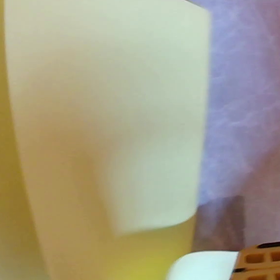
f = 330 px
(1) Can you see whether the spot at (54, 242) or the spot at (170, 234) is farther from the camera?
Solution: spot at (170, 234)
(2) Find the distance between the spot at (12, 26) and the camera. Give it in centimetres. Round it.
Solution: 9
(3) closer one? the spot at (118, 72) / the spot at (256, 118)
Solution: spot at (118, 72)
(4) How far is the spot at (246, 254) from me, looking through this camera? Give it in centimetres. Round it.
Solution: 15
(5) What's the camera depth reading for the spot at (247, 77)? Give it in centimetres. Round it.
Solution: 16
